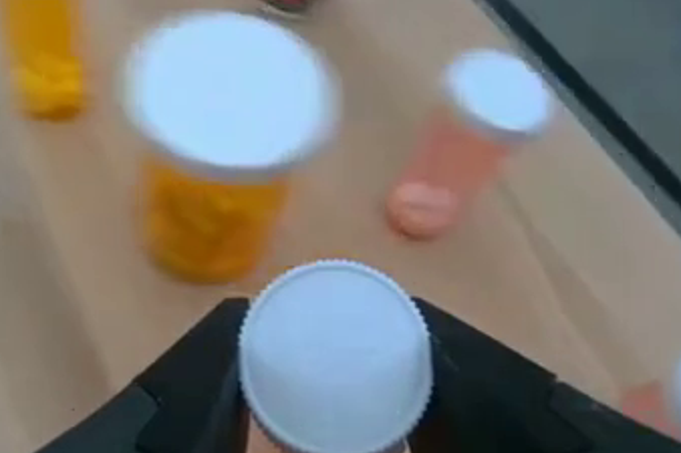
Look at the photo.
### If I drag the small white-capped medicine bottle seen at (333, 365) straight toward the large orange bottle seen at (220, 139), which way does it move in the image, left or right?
Left.

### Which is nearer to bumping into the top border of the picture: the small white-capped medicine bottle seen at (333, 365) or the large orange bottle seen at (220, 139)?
The large orange bottle.

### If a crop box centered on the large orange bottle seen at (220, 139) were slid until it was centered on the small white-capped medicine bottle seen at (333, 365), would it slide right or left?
Right.

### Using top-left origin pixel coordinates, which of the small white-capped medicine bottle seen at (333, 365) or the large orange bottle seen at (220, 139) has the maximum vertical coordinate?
The small white-capped medicine bottle.

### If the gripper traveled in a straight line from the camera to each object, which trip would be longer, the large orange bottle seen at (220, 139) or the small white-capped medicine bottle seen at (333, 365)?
The large orange bottle.

